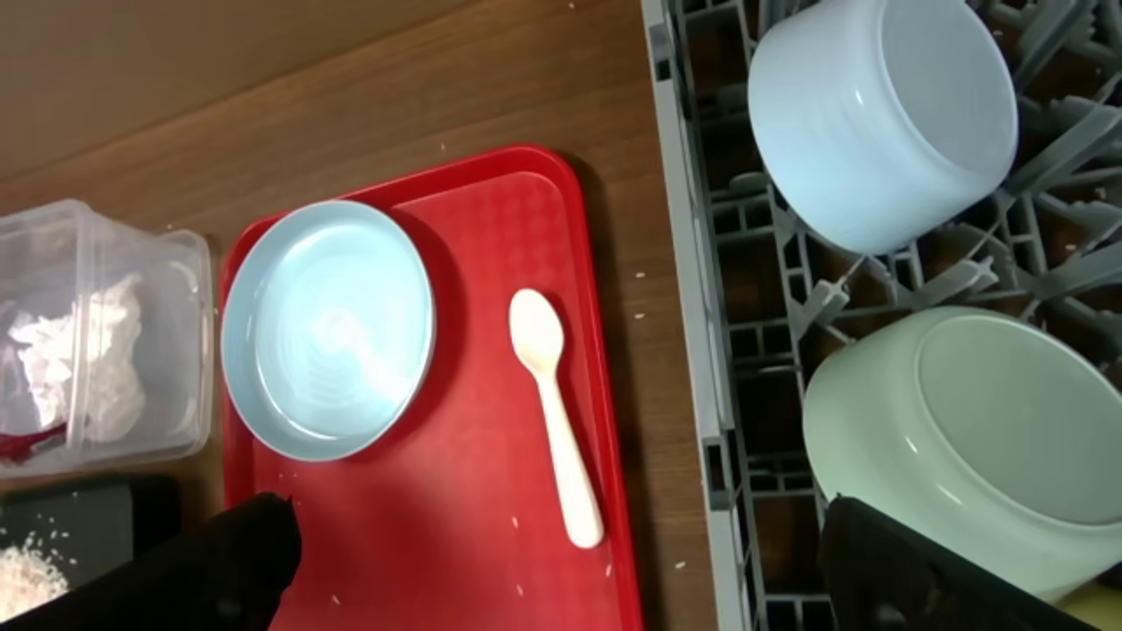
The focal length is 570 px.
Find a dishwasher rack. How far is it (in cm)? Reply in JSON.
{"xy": [702, 351], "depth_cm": 23.8}
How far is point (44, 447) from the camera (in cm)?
40.8
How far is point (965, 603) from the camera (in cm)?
6.3
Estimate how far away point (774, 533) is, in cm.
30.7
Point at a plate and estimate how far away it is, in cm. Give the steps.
Pixel: (328, 330)
Edges: (327, 202), (327, 460)
Size in pixels = 460 - 202 = 258 px
Actual size ~ 18.4 cm
Depth = focal length * actual size / size in pixels = 570 * 18.4 / 258 = 40.7 cm
